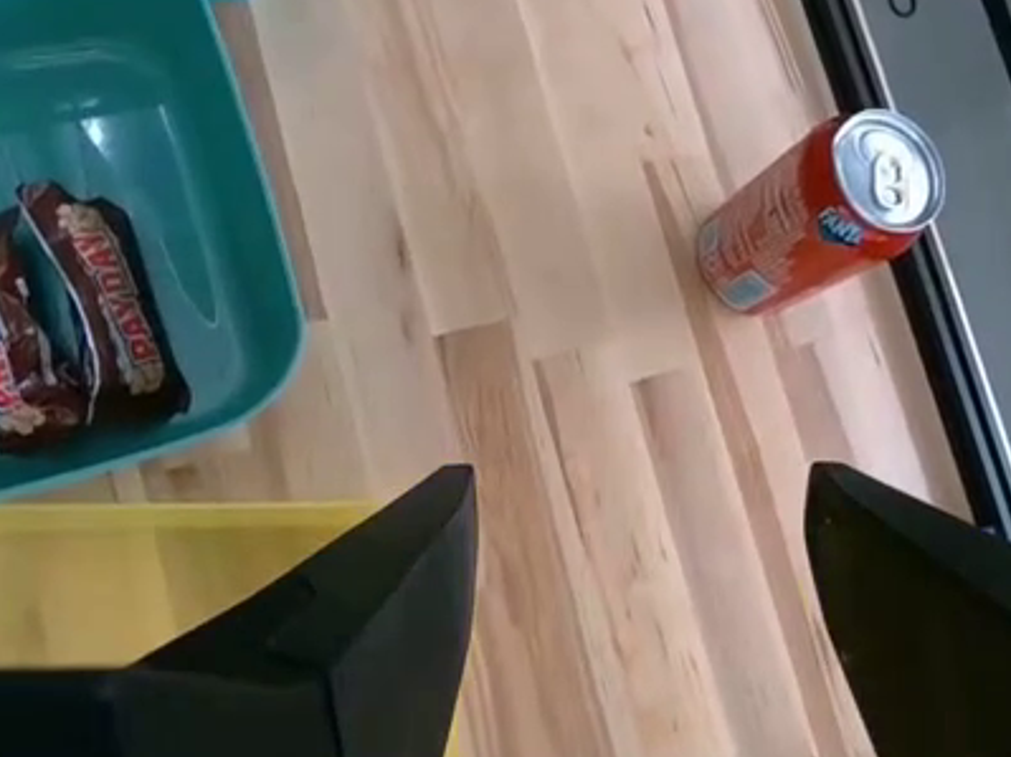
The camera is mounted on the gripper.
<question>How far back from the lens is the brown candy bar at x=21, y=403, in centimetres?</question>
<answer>30.0 centimetres.</answer>
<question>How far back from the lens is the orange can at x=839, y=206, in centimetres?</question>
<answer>33.3 centimetres.</answer>
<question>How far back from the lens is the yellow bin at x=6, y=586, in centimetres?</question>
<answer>31.2 centimetres.</answer>
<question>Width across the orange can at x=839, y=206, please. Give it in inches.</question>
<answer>2.4 inches.</answer>
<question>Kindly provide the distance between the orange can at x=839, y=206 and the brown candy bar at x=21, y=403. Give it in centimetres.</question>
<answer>32.3 centimetres.</answer>
